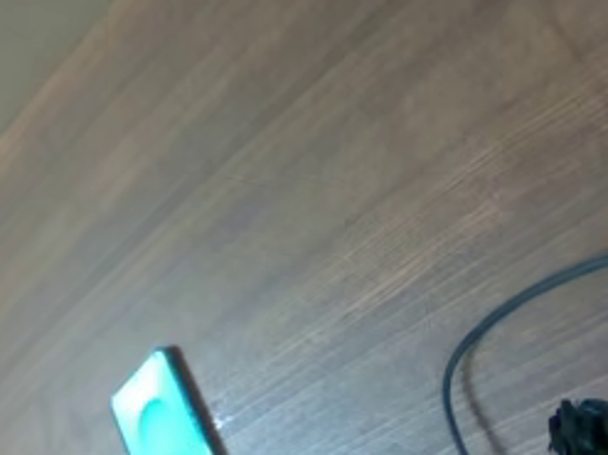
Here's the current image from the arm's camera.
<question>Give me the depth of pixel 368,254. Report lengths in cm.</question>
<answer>47.9 centimetres</answer>
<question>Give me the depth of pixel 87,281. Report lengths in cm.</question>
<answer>64.0 centimetres</answer>
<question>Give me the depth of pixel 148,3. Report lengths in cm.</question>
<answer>65.6 centimetres</answer>
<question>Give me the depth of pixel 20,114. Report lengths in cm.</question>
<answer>75.4 centimetres</answer>
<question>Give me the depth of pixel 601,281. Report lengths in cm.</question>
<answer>40.0 centimetres</answer>
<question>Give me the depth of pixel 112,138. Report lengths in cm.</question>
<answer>65.4 centimetres</answer>
